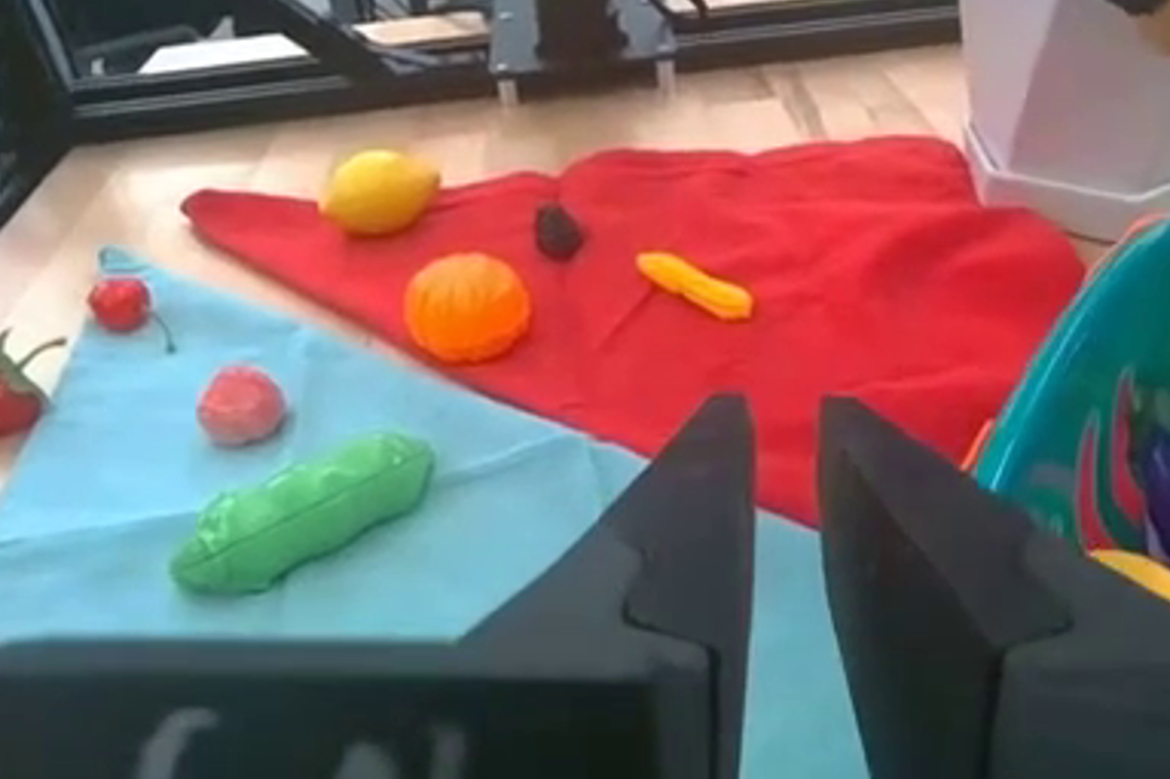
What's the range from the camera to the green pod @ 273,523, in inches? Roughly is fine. 13 in
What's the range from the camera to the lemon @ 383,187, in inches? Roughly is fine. 20 in
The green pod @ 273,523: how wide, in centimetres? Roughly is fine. 3 cm
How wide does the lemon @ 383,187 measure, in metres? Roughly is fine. 0.05 m
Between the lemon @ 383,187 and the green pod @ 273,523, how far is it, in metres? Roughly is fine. 0.22 m
